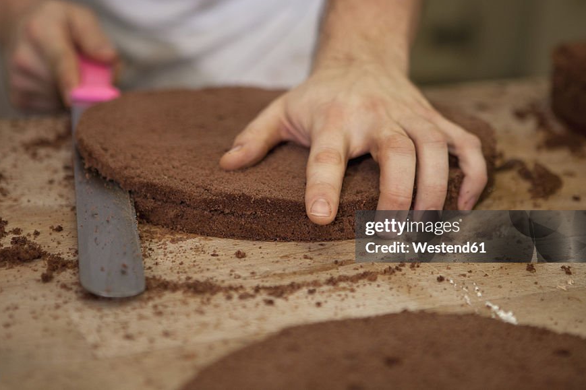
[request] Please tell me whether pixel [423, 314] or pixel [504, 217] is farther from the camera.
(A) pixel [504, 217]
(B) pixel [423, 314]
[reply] A
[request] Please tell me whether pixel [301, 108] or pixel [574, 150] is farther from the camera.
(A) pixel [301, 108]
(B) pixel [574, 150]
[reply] B
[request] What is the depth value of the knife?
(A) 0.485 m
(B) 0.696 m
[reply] B
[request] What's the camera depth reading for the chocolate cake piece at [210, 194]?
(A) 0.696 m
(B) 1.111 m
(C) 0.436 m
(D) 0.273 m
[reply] A
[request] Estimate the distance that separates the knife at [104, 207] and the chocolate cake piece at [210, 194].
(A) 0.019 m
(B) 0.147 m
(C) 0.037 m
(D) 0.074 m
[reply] D
